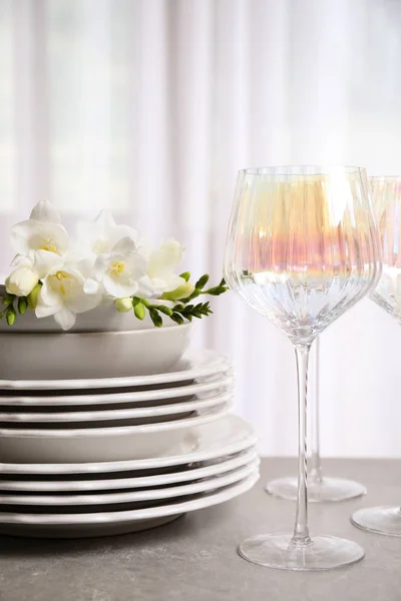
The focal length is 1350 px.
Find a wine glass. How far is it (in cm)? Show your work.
Pixel: (303, 295)
Endpoints: (300, 569), (303, 166)
Size in the image = √((303 − 300)² + (569 − 166)²) = 403 px
Real size ≈ 23.1 cm
Distance = focal length × real size / size in the image = 1350 × 23.1 / 403 = 77.4 cm
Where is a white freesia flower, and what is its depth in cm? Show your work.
Pixel: (64, 295)
Endpoints: (57, 323), (74, 264)
Size in the image = √((74 − 57)² + (323 − 264)²) = 61 px
Real size ≈ 3.5 cm
Distance = focal length × real size / size in the image = 1350 × 3.5 / 61 = 77.5 cm
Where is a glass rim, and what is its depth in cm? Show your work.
Pixel: (301, 169)
Endpoints: (239, 171), (365, 168)
Size in the image = √((365 − 239)² + (171 − 168)²) = 126 px
Real size ≈ 7.3 cm
Distance = focal length × real size / size in the image = 1350 × 7.3 / 126 = 78.2 cm
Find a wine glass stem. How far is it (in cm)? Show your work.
Pixel: (302, 448)
Endpoints: (302, 346), (302, 544)
Size in the image = 544 − 346 = 198 px
Real size ≈ 11.7 cm
Distance = focal length × real size / size in the image = 1350 × 11.7 / 198 = 79.8 cm
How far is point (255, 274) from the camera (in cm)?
78.4
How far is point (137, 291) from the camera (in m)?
0.795
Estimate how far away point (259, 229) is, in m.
0.775
